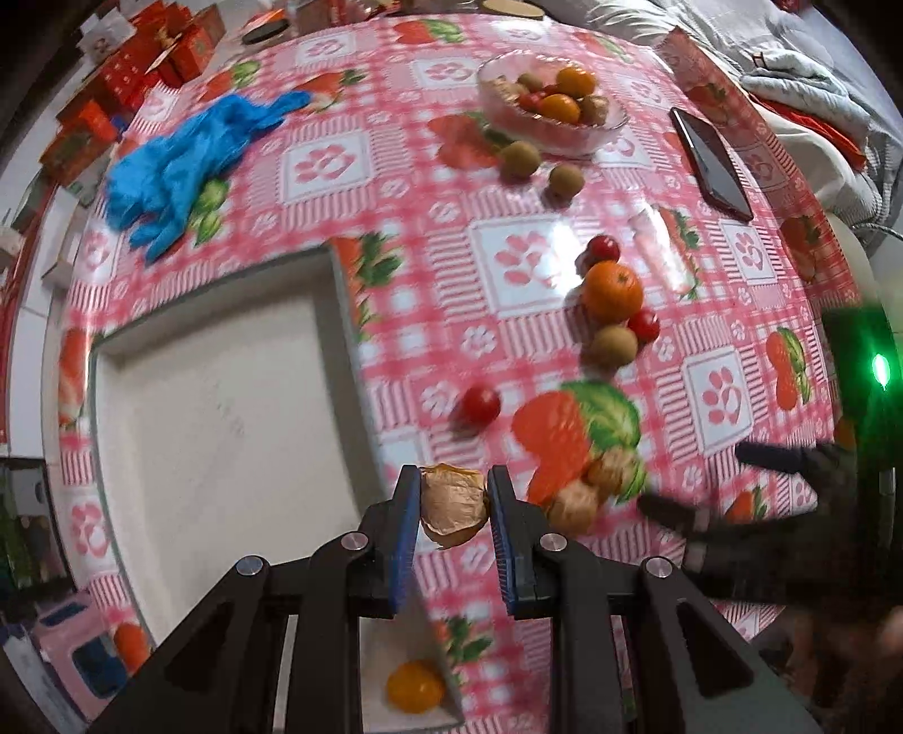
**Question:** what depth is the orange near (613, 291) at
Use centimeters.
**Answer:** It's 18.5 cm away.

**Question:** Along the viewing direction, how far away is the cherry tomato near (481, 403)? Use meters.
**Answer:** About 0.182 m.

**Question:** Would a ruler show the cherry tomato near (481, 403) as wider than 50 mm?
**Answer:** no

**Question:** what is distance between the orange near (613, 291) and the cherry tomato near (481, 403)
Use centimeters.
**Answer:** It comes to 10.2 cm.

